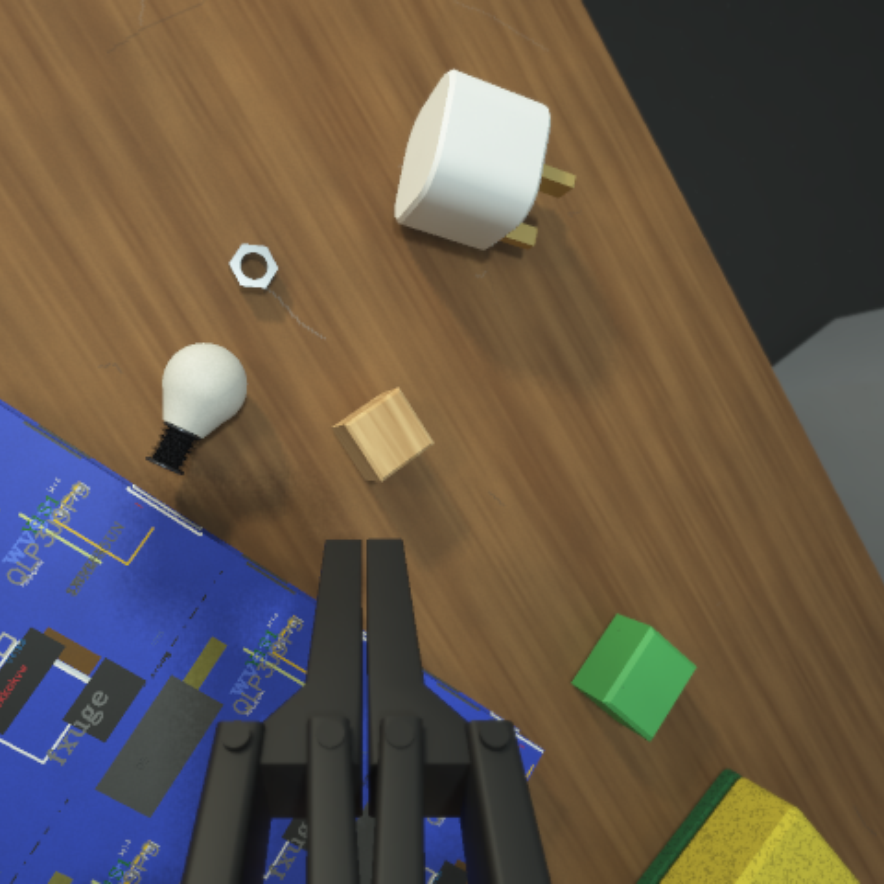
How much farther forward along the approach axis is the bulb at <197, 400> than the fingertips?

45 millimeters

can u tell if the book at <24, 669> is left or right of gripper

left

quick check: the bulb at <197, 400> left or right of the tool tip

left

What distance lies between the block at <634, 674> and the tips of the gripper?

118 millimeters

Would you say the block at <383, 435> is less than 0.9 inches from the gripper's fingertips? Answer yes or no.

no

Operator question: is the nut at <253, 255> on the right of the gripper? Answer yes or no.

no

